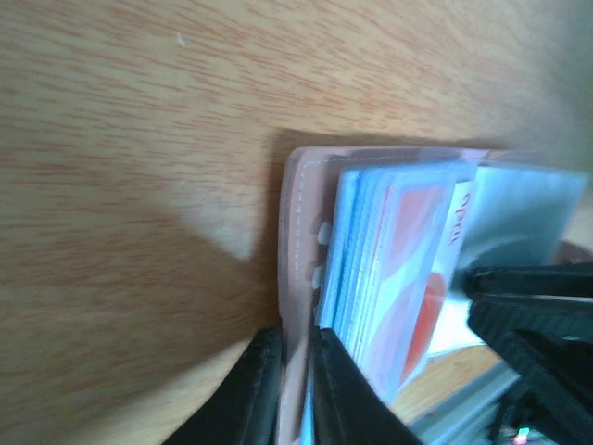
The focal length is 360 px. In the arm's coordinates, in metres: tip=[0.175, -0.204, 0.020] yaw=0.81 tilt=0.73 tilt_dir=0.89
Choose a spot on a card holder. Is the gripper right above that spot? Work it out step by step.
Card holder: pixel (298, 241)
Spot straight below the gripper: (287, 341)
Error right in the picture ≈ 0.006 m
Error up in the picture ≈ 0.027 m
Picture right, in the arm's axes = (cos(yaw), sin(yaw)) = (cos(0.81), sin(0.81)) = (0.689, 0.724)
Picture up, in the arm's axes = (-sin(yaw), cos(yaw)) = (-0.724, 0.689)
Move = error right · picture right + error up · picture up = 0.006 · (0.689, 0.724) + 0.027 · (-0.724, 0.689) = (-0.015, 0.023) m
New position = tip + move = (0.175, -0.204) + (-0.015, 0.023) = (0.160, -0.181) m
Length of the move = √((-0.015)² + 0.023²) = 0.027 m
Lined up (within 0.02 m)? 0.027 ≥ 0.02, so no
